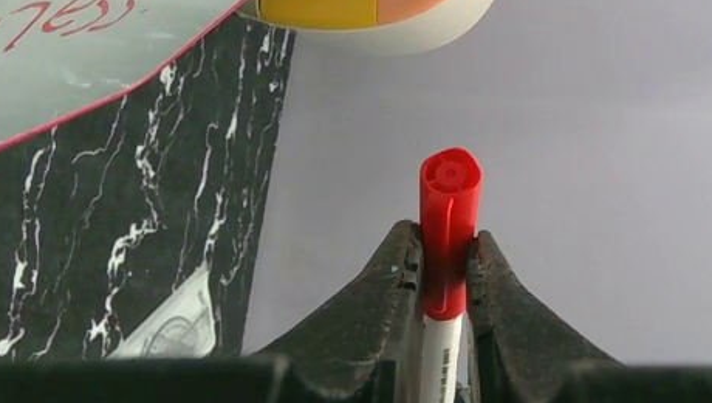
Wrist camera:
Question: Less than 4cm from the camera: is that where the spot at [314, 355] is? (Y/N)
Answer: N

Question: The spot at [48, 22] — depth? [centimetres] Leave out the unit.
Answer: 22.3

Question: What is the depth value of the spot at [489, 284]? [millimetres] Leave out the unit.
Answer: 103

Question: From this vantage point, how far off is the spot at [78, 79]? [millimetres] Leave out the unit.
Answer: 322

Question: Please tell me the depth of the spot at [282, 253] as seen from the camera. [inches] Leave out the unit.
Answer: 29.9

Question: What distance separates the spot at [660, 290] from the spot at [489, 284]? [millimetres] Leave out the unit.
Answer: 631

